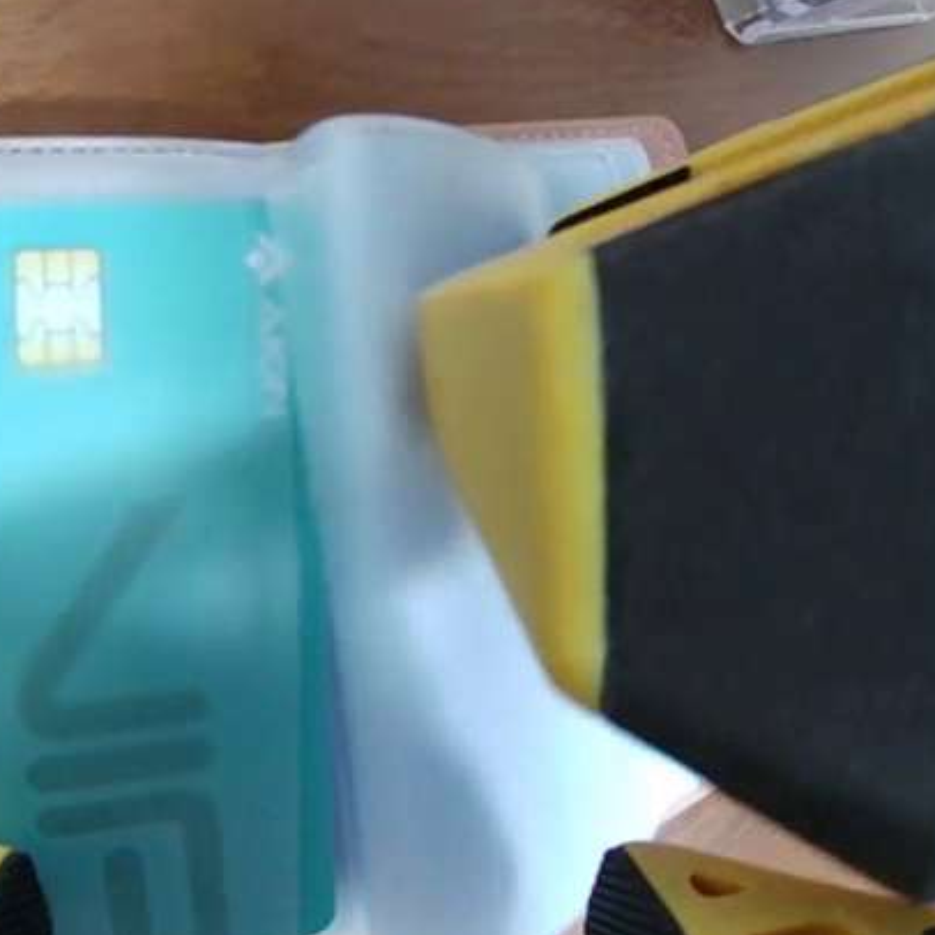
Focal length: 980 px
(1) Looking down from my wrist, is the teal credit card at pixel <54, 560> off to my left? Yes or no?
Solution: yes
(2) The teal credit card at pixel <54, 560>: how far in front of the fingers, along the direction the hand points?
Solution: about 0.016 meters
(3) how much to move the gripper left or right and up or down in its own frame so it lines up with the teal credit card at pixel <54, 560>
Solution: left 0.030 meters; up 0.029 meters
